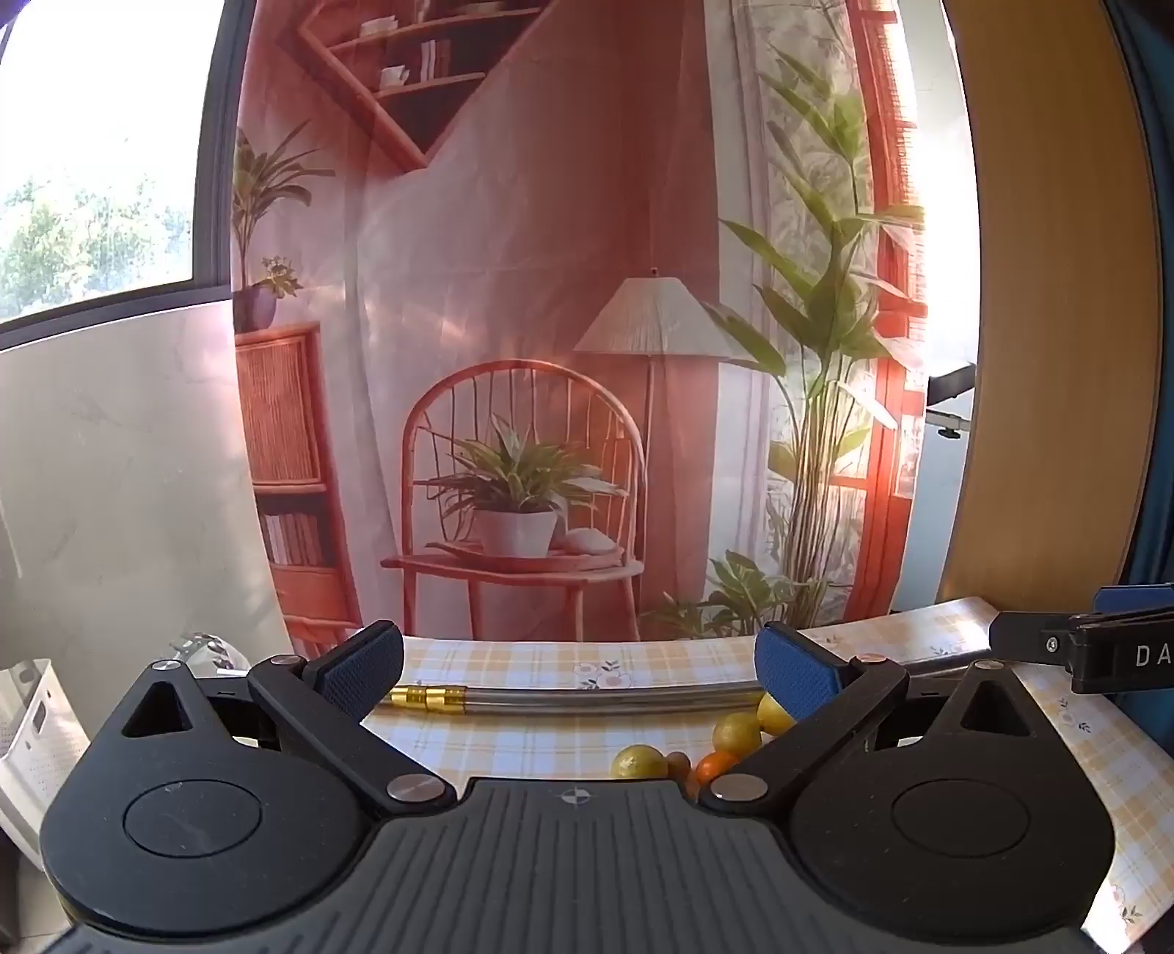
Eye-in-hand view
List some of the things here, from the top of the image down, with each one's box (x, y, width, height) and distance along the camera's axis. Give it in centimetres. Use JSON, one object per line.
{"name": "printed backdrop cloth", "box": [233, 0, 695, 656], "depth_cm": 76.1}
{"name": "yellow-green fruit", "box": [757, 694, 38, 42], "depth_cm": 45.8}
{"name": "yellow-green fruit", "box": [712, 713, 50, 46], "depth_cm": 43.9}
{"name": "yellow-green fruit", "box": [610, 745, 58, 34], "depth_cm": 41.3}
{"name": "orange fruit", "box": [696, 751, 43, 35], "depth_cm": 41.4}

